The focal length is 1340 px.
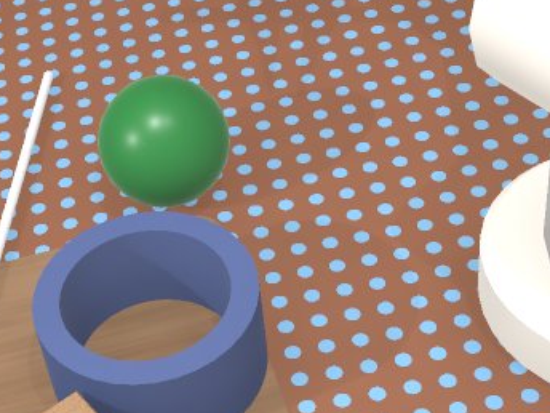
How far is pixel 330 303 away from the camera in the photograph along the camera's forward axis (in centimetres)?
63.7

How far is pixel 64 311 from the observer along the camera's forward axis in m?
0.595

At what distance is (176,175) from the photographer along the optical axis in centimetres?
64.8

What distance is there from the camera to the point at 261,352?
594 mm

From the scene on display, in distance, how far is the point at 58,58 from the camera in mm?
786

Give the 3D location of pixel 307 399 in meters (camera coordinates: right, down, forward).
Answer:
(0.014, 0.085, 0.598)

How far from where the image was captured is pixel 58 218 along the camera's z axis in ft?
2.265

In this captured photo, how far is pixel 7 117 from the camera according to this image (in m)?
0.751

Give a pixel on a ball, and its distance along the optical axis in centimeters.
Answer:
(163, 141), 64.2 centimeters

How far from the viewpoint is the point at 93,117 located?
74.5 centimetres

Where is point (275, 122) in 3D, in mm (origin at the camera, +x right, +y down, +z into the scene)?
(0, -45, 731)
